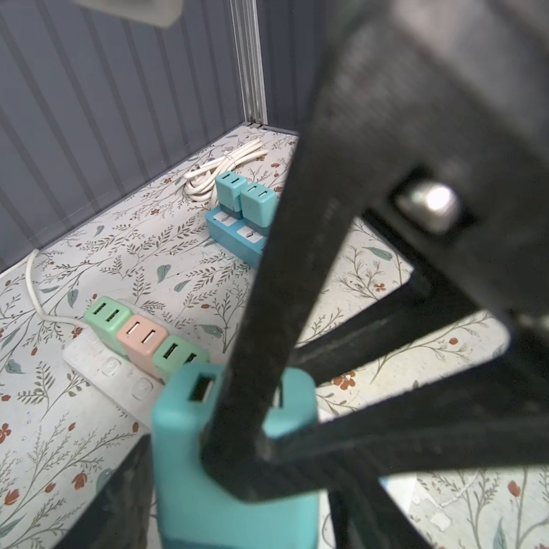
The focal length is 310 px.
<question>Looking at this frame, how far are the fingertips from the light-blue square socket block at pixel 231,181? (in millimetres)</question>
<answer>approx. 322 millimetres</answer>
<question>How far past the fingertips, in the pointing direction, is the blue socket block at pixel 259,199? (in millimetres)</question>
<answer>approx. 275 millimetres</answer>
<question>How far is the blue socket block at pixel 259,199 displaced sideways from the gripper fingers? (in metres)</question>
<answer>0.025 metres to the right</answer>
